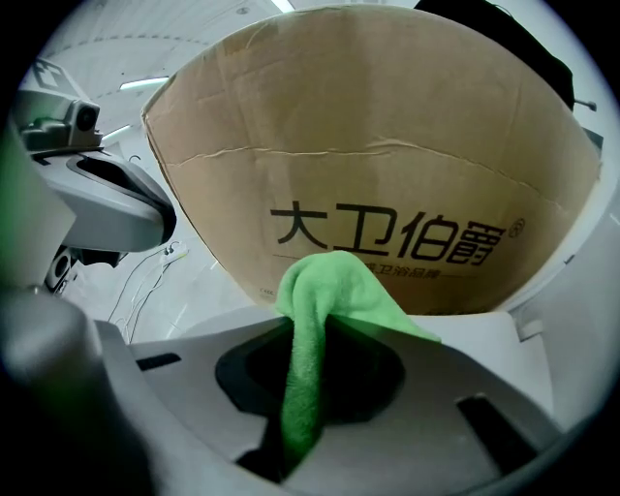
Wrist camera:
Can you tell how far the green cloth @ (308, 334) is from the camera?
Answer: 83 mm
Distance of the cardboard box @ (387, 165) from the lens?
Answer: 119 mm
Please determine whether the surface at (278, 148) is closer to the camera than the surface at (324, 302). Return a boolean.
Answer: false
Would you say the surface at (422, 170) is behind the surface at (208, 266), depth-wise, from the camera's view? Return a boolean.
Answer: false
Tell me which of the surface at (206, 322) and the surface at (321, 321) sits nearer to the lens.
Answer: the surface at (321, 321)
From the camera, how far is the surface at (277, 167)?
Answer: 147 mm
